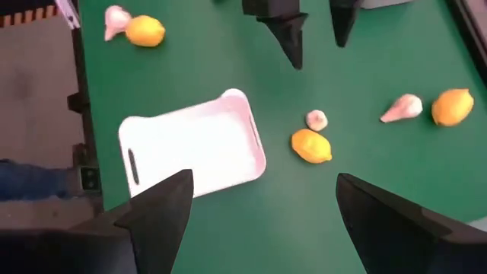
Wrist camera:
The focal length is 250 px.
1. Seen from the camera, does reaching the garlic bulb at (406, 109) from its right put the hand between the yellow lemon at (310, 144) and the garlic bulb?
no
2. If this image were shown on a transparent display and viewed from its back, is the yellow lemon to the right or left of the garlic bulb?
right
